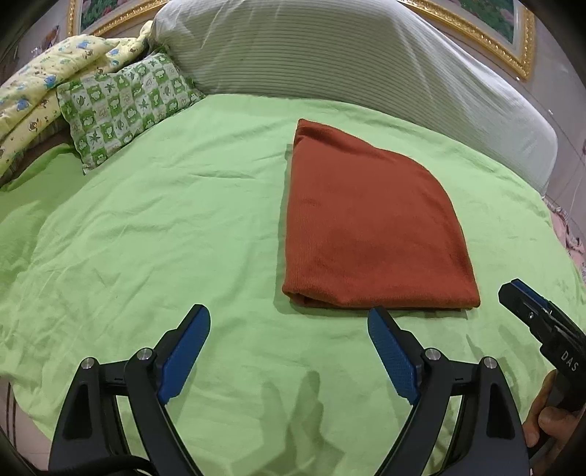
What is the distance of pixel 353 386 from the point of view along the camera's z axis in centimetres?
16.0

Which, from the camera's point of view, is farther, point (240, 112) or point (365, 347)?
point (240, 112)

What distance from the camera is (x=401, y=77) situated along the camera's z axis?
0.385 meters

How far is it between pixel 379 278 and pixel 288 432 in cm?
16.6

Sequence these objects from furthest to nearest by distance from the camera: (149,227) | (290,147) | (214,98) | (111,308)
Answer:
(214,98) > (290,147) > (149,227) > (111,308)

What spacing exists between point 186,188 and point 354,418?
0.343 m

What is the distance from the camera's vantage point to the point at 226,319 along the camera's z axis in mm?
191

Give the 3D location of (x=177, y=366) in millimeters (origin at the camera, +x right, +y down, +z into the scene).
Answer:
(-43, 47, 70)

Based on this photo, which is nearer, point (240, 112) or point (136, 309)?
point (136, 309)

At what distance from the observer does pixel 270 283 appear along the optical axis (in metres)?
0.221

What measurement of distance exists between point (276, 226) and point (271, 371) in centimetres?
16.4

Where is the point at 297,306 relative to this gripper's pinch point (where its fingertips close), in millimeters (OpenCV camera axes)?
(8, 24, 76)

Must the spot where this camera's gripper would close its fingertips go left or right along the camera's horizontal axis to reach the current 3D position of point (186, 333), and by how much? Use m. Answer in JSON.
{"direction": "left", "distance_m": 0.044}

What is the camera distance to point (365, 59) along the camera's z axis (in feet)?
1.233

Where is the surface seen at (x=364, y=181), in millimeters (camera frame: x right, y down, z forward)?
(103, -87, 287)

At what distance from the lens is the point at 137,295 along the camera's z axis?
19.1 cm

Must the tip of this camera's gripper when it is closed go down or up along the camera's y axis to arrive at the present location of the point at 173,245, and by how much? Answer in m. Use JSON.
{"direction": "up", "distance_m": 0.033}

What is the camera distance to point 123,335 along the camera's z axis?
0.162 meters

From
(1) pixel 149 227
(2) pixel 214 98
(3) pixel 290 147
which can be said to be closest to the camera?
(1) pixel 149 227

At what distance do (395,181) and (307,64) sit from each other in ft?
1.286

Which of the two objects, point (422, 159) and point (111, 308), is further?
point (422, 159)

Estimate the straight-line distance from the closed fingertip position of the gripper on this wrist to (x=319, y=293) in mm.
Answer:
65

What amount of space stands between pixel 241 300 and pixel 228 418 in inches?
4.39

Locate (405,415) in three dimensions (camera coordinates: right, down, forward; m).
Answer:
(0.108, 0.158, 0.141)

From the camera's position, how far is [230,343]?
0.177m

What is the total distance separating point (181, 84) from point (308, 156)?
0.448m

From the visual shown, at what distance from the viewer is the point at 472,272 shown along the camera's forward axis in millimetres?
218
